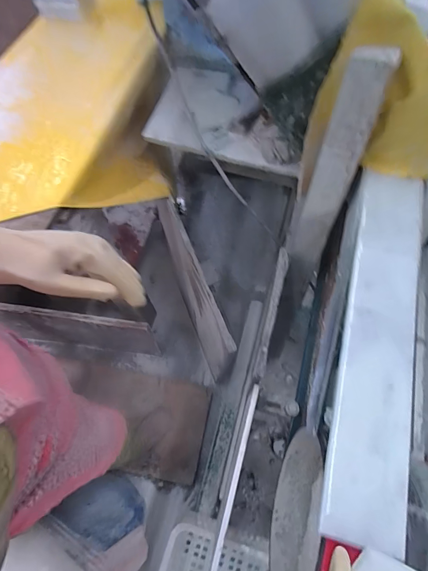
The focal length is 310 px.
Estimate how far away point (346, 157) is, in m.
0.577
